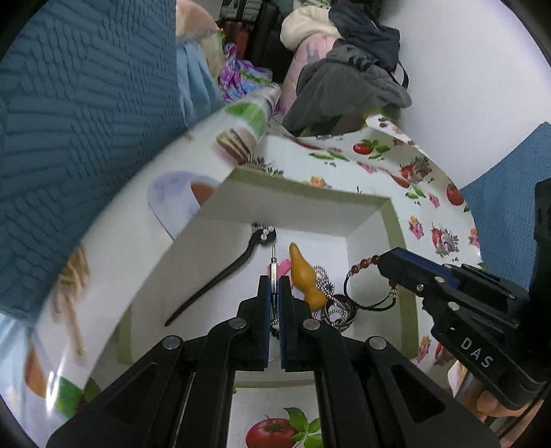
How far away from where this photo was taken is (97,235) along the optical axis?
0.309 feet

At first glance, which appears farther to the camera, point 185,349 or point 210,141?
point 210,141

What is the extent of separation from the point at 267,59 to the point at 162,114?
126.0 cm

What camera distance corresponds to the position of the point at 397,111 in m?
0.593

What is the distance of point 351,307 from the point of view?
24.4 cm

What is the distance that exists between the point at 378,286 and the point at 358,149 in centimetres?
55.3

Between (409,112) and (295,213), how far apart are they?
91.2cm

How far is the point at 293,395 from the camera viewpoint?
0.636 ft

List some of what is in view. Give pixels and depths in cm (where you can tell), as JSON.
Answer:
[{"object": "blue sleeve", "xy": [78, 102]}, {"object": "black hair stick", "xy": [220, 276], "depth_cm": 22.9}, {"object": "printed sheet", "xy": [144, 220], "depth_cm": 11.1}, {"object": "yellow hair clip", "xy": [306, 273], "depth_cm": 24.6}, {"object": "striped ring", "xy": [342, 312]}, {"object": "silver bead chain", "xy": [328, 286]}]

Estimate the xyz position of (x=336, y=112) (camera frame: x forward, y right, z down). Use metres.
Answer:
(0.662, 0.215, -0.392)

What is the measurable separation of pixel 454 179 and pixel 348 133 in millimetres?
428

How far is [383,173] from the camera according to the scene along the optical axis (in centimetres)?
42.4

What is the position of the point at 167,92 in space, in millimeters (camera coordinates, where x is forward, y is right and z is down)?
(228, -148, -183)

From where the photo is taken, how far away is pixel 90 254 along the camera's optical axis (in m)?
0.084

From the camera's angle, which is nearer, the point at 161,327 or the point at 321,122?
the point at 161,327

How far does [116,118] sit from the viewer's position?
0.140 m

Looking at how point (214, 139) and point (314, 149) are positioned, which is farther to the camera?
point (314, 149)

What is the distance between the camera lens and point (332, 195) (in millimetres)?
209
